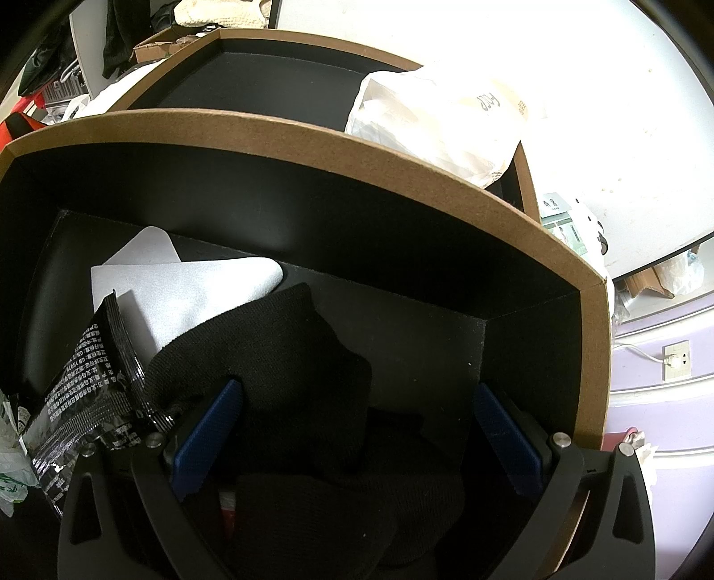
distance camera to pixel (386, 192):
6.9 cm
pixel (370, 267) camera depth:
11.3 cm
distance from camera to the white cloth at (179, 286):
10.6 cm
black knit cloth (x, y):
(286, 353)
